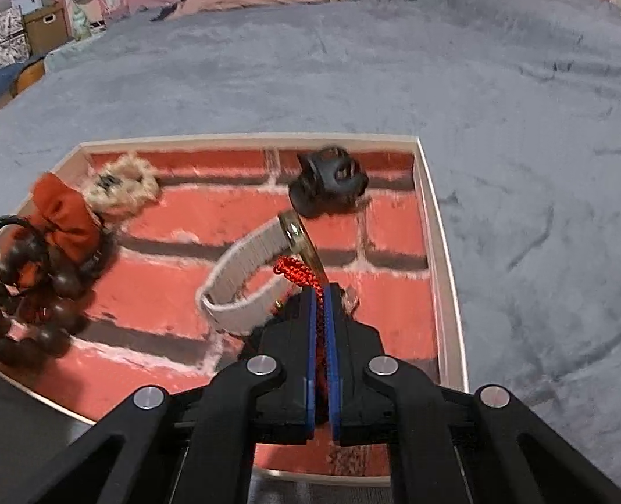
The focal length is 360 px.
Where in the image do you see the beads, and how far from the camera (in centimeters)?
[25, 337], 17.1 centimeters

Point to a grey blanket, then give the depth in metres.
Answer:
[577, 186], 0.257 metres

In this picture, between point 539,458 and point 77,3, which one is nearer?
point 539,458

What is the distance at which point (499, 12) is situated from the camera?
24.32 inches

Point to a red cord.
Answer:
(295,270)

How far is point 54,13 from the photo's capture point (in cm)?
126.3

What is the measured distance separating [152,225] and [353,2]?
3.585 ft

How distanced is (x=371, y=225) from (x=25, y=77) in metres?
1.897

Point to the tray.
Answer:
(436,234)

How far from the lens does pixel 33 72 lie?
1.205 meters

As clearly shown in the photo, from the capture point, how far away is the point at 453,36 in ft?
2.076

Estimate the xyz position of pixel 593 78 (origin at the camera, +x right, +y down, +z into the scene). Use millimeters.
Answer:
(435, -247, 370)

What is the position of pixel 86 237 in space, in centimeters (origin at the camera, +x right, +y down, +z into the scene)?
(-14.8, -0.5, 20.5)

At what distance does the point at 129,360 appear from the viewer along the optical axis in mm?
180

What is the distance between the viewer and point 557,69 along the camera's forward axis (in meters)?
0.435

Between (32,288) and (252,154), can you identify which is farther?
(252,154)

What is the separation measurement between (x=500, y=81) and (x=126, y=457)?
579 millimetres

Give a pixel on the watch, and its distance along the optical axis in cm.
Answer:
(246,273), 21.7 cm

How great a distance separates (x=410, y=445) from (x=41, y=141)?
0.563 m

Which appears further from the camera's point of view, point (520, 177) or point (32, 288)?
point (520, 177)

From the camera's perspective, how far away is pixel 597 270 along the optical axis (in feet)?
0.639

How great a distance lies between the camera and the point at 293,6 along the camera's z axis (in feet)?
3.117
